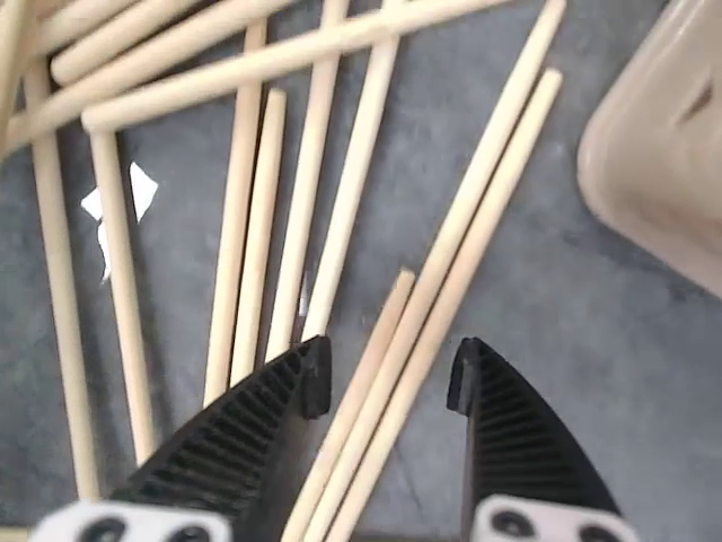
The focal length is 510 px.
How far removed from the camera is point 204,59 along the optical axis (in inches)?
4.82

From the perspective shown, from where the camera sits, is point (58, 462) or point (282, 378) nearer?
point (282, 378)

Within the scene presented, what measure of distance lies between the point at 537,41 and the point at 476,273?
0.058 metres

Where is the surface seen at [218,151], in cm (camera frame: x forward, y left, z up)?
(12.9, 3.9, 3.0)

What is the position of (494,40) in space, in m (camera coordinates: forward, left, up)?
(0.122, -0.029, 0.055)

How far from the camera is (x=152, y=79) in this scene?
0.402 ft

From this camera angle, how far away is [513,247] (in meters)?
0.136

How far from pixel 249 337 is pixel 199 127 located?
5.6cm

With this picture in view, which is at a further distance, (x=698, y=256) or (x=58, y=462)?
(x=58, y=462)

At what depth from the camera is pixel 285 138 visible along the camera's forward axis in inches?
5.05

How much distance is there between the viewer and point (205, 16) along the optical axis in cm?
11.2

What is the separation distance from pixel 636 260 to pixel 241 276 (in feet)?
0.349

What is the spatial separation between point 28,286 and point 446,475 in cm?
13.2

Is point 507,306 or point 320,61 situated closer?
point 320,61

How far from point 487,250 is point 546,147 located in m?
0.030

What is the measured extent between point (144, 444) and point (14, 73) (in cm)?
9.9

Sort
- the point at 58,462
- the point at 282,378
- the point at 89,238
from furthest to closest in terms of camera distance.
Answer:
the point at 58,462 > the point at 89,238 > the point at 282,378

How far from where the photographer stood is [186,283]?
0.139 m

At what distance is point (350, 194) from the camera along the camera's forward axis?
12.5 cm

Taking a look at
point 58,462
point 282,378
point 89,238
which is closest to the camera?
point 282,378

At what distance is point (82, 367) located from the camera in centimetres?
14.4

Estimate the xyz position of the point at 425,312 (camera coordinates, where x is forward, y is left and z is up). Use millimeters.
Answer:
(135, -14, -11)

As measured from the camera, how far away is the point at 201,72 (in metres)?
0.116
